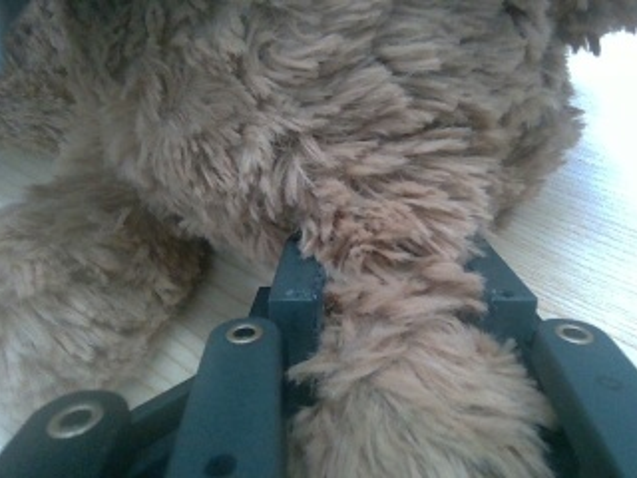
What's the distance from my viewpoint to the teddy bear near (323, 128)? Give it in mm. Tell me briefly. The camera is separated from the teddy bear near (323, 128) by 85 mm.
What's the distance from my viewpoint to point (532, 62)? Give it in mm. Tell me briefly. The camera is separated from point (532, 62) by 87 mm.
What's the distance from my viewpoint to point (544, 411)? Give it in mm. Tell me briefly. The camera is separated from point (544, 411) by 64 mm.
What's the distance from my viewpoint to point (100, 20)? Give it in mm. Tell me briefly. The camera is separated from point (100, 20) by 89 mm.
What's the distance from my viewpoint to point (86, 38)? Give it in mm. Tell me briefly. The camera is separated from point (86, 38) by 91 mm.
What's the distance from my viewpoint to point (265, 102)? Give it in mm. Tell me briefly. The camera is separated from point (265, 102) by 85 mm.
